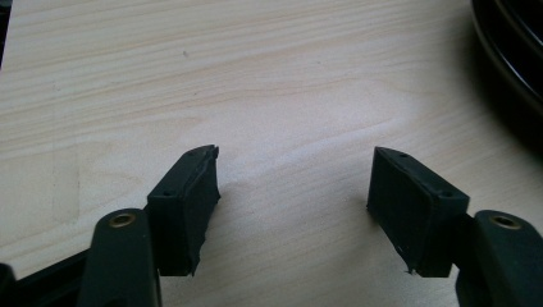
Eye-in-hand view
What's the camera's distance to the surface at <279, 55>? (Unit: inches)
It's roughly 5.9 inches from the lens.

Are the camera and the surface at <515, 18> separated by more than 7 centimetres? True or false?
true

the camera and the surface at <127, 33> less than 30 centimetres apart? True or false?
true

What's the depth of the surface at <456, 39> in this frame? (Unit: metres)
Roughly 0.160 metres from the viewpoint.

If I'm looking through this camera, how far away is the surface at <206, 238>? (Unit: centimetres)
About 10.2 centimetres.

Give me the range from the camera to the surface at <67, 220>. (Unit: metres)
It's 0.104 metres away.

